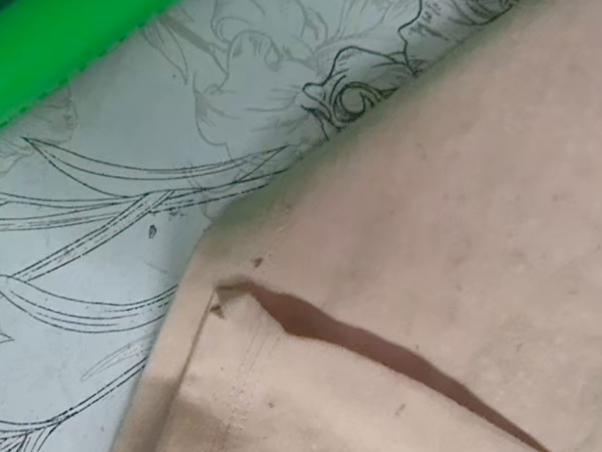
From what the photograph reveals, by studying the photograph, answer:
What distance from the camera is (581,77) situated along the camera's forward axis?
217 mm

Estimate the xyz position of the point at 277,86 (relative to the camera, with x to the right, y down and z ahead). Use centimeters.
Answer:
(-0.9, -4.4, 21.8)

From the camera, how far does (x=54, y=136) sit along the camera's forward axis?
0.21 meters

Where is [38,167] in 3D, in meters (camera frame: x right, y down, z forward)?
(-0.089, -0.018, 0.209)

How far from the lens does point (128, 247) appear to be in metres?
0.21

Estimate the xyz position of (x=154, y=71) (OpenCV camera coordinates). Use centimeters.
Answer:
(-5.1, -4.9, 21.5)

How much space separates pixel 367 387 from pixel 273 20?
0.12 m

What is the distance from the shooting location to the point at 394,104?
0.708 ft

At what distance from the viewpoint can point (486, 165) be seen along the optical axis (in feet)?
0.70

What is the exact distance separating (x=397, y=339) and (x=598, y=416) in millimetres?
71

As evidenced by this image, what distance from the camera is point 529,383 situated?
0.691ft

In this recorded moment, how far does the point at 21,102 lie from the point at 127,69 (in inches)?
4.00

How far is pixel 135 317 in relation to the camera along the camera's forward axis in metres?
0.21

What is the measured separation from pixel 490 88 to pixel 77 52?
14.3 centimetres

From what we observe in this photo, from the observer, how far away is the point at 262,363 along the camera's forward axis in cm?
20.4

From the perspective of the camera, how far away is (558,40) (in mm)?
218

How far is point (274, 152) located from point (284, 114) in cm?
1.3

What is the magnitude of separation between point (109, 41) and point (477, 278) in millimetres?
142
